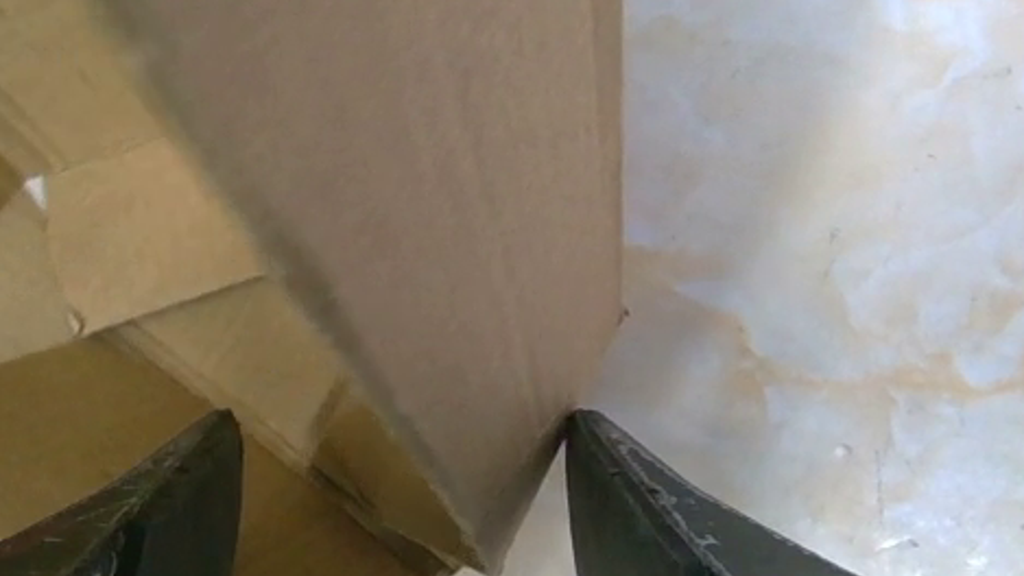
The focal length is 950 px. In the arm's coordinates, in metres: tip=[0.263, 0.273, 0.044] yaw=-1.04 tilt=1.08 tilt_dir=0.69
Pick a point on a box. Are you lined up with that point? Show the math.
Box: at (64, 88)
Spot straight below the gripper: (452, 439)
Gap right in the image ~ -0.058 m
Gap up in the image ~ 0.059 m
Image right, in the arm's axes = (cos(yaw), sin(yaw)) = (cos(-1.04), sin(-1.04)) = (0.506, -0.862)
Image up, in the arm's axes = (-sin(yaw), cos(yaw)) = (0.862, 0.506)
Move = gap right * image right + gap up * image up = -0.058 * (0.506, -0.862) + 0.059 * (0.862, 0.506) = (0.022, 0.080) m
Goal = tip + move = (0.263, 0.273) + (0.022, 0.080) = (0.285, 0.353) m
Length of the move = sqrt(0.022**2 + 0.080**2) = 0.083 m
Lined up (within 0.02 m)? 0.083 >= 0.02, so no
